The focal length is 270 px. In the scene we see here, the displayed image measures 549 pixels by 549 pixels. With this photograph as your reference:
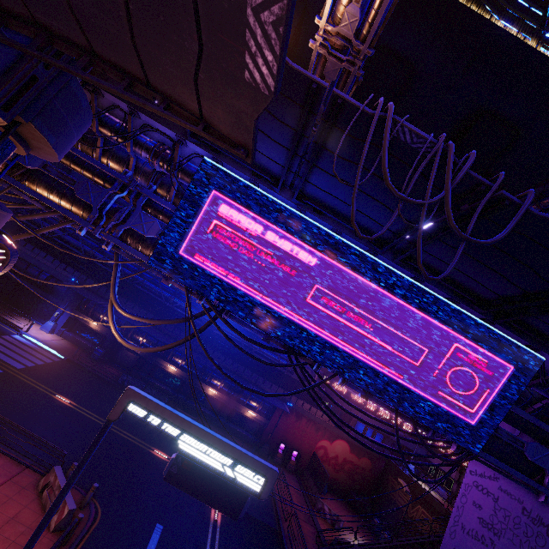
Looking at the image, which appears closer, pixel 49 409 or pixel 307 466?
pixel 49 409

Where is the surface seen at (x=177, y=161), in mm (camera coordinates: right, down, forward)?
(-3634, -4247, 10336)

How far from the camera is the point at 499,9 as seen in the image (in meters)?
67.4

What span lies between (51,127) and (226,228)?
5.20 m

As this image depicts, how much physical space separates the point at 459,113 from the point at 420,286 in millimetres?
68515

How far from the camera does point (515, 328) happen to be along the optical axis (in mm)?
10016

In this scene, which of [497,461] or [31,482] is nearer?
[497,461]

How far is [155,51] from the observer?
3.17 meters

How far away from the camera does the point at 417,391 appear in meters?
10.1

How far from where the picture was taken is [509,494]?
11.9m

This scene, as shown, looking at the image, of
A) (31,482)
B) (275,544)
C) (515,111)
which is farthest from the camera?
(515,111)

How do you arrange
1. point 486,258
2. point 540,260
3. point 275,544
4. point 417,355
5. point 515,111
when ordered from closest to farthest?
point 540,260, point 486,258, point 417,355, point 275,544, point 515,111

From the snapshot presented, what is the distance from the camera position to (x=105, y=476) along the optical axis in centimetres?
1513

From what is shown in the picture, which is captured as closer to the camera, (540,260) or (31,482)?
(540,260)

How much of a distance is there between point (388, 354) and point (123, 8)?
10784 mm

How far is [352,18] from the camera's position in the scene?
38.0 ft

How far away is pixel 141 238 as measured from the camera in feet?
34.9

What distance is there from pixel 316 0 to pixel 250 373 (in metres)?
69.2

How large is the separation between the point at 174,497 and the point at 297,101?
69.7 feet

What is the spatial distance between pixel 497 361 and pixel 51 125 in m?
14.7

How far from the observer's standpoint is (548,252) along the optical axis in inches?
265

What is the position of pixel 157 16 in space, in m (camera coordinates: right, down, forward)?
(-1.16, -2.55, 2.72)

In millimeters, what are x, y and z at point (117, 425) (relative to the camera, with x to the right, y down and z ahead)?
(-11585, 11143, 20203)
